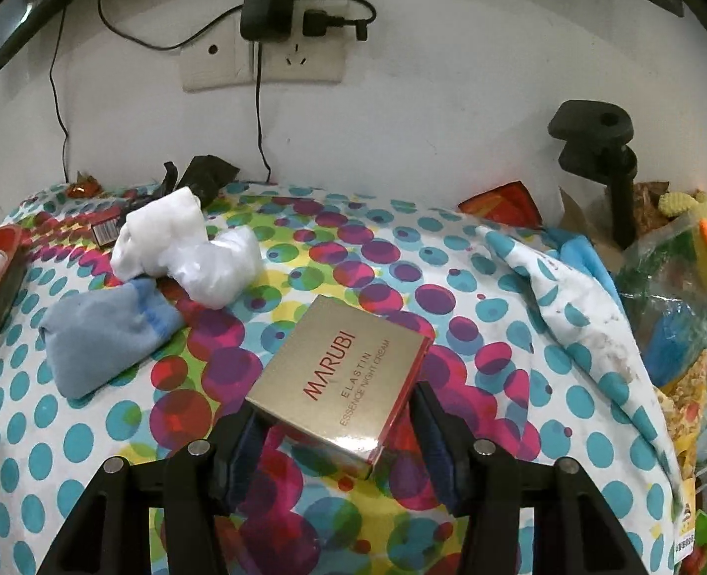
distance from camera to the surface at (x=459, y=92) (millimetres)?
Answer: 227
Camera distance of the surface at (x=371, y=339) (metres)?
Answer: 0.094
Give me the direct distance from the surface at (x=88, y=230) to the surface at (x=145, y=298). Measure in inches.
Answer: 7.8
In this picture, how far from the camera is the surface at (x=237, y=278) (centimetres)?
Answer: 16.1
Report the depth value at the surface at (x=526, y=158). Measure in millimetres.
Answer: 254
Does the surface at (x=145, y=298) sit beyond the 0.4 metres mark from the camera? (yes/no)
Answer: no
